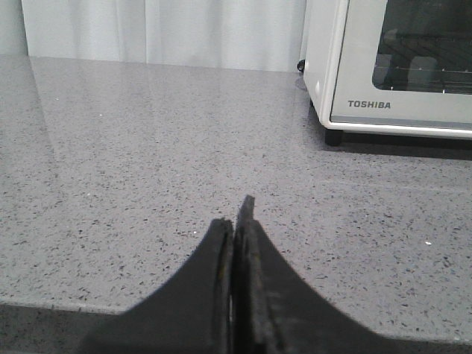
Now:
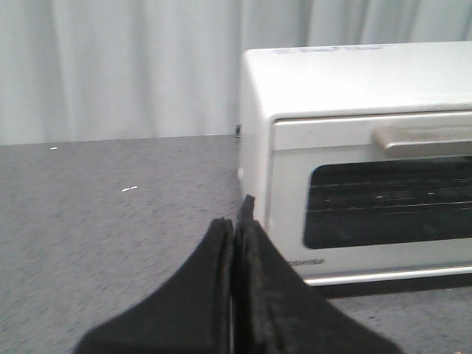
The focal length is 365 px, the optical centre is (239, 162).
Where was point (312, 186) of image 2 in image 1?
[391, 13]
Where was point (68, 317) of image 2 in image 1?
[147, 140]
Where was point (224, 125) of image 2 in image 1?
[286, 62]
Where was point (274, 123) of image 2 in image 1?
out of view
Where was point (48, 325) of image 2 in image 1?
[130, 141]
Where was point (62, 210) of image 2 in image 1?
[139, 93]
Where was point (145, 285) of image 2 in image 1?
[214, 132]
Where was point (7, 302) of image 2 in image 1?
[94, 128]
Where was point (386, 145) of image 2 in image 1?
out of view
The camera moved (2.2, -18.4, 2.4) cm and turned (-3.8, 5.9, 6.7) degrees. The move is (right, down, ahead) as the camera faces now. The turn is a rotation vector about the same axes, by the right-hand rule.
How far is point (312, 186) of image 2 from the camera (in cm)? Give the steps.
Same point in image 1: (391, 13)
Lens distortion: small
Corrected for the turn = (391, 13) rotated by (3.8, -5.9, -6.7) degrees = (333, -25)
Disparity in y = -25 − 186 = -211 px
Pixels from centre = -25 − 162 = -187 px
Depth = (focal length × move down − pixels from centre × move ahead) ÷ disparity = (365 × (-18.4) − (-187) × 2.4) ÷ (-211) = (-6716 − (-448.8)) ÷ (-211) = -6267.2 ÷ (-211) = 29.7 cm
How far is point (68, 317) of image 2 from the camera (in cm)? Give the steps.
Same point in image 1: (147, 140)
Lens distortion: small
Corrected for the turn = (147, 140) rotated by (3.8, -5.9, -6.7) degrees = (102, 128)
Disparity in y = 128 − 317 = -189 px
Pixels from centre = 128 − 162 = -34 px
Depth = (focal length × move down − pixels from centre × move ahead) ÷ disparity = (365 × (-18.4) − (-34) × 2.4) ÷ (-189) = (-6716 − (-81.6)) ÷ (-189) = -6634.4 ÷ (-189) = 35.1 cm
